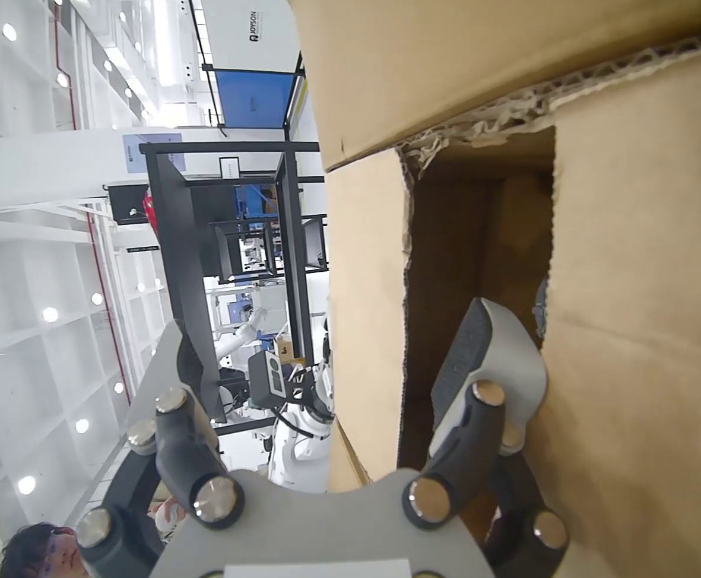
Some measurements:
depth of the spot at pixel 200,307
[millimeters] Roughly 867 mm from the viewpoint.
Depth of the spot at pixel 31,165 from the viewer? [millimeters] Maybe 2962 mm.
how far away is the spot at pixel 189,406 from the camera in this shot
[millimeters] About 76 mm.
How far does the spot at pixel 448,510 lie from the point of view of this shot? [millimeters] About 54 mm from the camera.
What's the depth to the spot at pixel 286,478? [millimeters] 433 mm, roughly.
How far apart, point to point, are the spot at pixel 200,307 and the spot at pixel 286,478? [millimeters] 612 mm or so.
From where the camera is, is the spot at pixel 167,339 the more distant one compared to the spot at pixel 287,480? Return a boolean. false
